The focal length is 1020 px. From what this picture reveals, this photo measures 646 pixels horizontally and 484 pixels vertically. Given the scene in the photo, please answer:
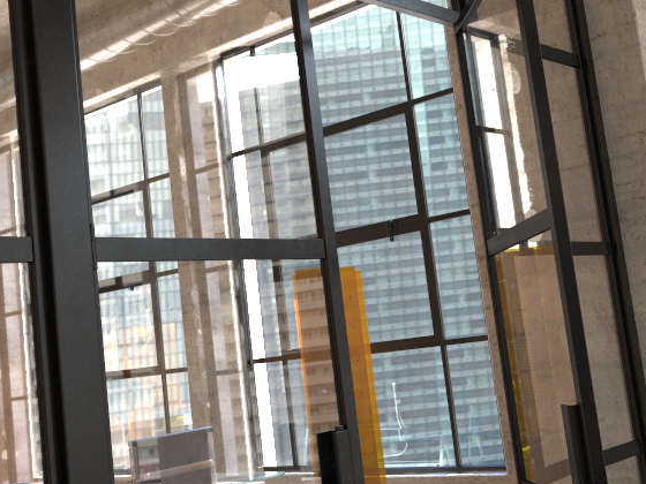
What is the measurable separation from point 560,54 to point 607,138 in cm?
40

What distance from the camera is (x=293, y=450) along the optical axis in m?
2.51

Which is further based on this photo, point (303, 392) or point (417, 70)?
point (417, 70)

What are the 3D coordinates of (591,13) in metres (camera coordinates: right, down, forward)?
(1.09, -0.93, 4.08)

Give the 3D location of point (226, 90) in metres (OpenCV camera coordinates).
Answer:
(-0.24, -0.38, 2.53)

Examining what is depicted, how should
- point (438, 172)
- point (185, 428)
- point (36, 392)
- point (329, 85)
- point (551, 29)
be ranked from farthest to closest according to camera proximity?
point (329, 85)
point (438, 172)
point (551, 29)
point (185, 428)
point (36, 392)

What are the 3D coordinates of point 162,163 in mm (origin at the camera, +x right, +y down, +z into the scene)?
(-368, -181, 2343)

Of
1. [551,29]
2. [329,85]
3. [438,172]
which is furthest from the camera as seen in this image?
[329,85]

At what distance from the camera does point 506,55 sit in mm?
2833

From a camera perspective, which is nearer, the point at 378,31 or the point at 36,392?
the point at 36,392

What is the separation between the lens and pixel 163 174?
2.34 meters

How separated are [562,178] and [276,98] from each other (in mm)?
1514

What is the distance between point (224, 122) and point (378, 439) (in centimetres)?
251

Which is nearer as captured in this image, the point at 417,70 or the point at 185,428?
the point at 185,428

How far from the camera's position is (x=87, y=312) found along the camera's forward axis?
2.09 meters

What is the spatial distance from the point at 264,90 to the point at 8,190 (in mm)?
821

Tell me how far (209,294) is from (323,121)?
11.3 ft

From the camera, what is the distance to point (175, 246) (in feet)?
7.62

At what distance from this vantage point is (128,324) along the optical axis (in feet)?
7.23

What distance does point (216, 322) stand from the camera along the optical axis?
2.39 metres

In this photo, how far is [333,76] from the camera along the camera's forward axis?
5.66 metres

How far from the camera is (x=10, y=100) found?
6.79ft

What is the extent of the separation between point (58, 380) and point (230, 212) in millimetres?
639
